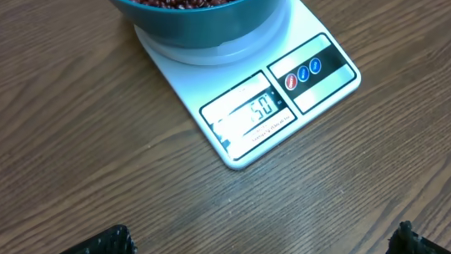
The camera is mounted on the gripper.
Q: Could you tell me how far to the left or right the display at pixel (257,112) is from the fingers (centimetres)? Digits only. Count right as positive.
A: -0.7
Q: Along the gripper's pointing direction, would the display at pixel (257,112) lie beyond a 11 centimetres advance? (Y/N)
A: Y
